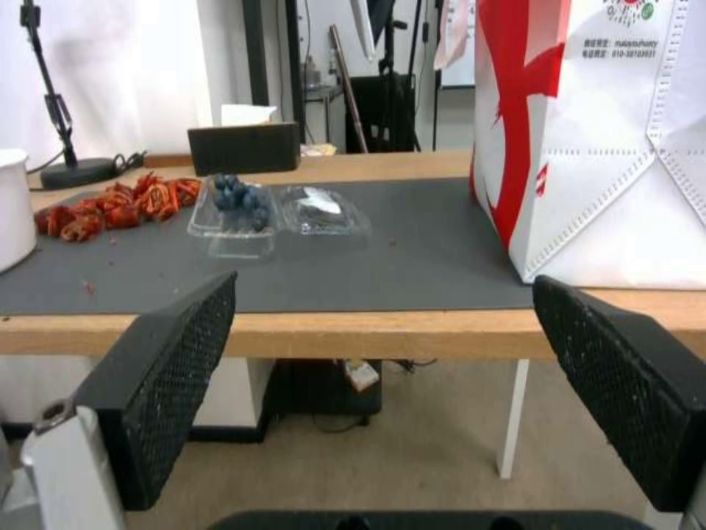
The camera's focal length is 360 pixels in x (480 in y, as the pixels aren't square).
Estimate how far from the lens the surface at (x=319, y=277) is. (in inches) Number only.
14.7
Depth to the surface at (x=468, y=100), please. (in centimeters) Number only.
281.7
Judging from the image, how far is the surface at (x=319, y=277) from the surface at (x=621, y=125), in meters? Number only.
0.283
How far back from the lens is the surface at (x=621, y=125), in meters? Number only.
0.287
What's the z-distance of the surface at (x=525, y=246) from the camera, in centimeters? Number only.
32.6
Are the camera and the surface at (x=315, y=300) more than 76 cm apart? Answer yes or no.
no
